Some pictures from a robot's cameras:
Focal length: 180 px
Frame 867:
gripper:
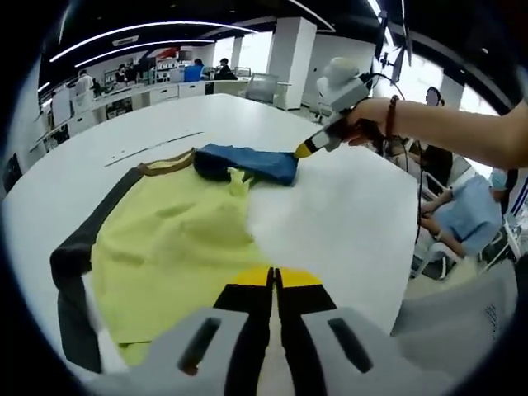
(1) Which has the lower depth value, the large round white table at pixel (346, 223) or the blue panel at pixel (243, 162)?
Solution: The large round white table
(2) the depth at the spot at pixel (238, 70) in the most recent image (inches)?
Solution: Approximately 142.3 in
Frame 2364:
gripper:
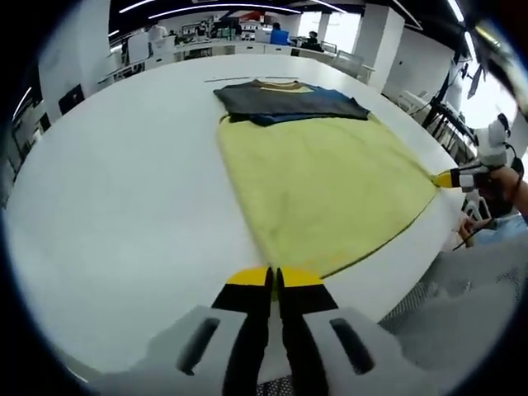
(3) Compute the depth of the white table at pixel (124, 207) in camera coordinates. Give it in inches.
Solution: Approximately 5.5 in
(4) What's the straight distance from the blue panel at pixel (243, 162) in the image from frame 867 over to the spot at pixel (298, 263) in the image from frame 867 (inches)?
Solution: Approximately 7.6 in
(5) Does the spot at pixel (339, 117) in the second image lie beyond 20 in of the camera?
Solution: No
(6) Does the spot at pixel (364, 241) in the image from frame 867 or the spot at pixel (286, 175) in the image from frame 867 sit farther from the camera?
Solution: The spot at pixel (286, 175) in the image from frame 867
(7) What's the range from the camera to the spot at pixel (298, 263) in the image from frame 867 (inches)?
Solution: Approximately 7.4 in
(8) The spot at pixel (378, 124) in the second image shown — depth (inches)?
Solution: Approximately 12.7 in
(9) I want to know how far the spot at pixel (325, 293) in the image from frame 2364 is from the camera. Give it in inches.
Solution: Approximately 3.0 in
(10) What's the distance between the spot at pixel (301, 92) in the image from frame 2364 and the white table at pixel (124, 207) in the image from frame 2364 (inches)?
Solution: Approximately 16.1 in
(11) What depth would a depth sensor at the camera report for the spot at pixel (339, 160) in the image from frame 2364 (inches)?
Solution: Approximately 8.4 in
